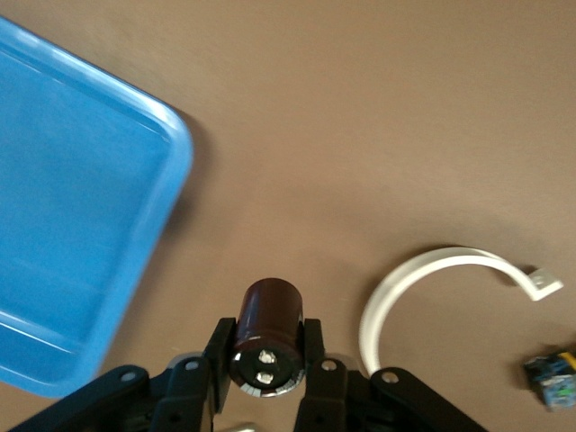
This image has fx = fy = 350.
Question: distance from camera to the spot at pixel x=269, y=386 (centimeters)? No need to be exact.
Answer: 14 cm

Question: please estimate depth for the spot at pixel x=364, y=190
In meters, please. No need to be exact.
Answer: 0.29 m

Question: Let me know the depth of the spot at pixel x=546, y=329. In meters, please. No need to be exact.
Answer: 0.32 m

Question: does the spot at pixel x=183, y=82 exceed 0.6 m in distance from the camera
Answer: nope

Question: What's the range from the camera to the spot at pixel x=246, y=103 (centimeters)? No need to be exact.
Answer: 27 cm

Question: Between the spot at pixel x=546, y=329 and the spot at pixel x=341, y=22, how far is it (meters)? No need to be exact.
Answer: 0.33 m

